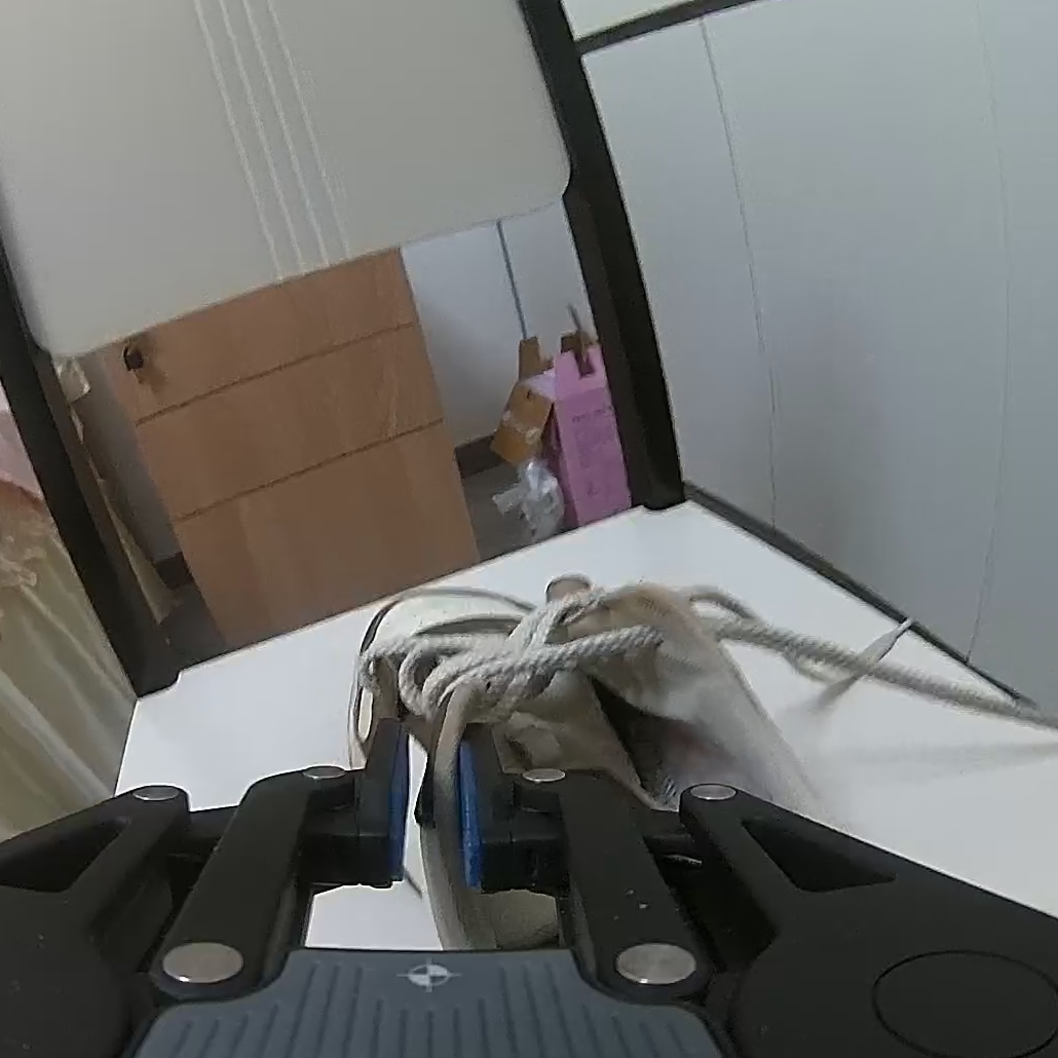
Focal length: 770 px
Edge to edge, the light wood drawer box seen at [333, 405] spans 5.5 inches.
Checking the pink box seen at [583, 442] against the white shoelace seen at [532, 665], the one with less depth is the white shoelace.
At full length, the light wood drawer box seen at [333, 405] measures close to 15.6 inches.
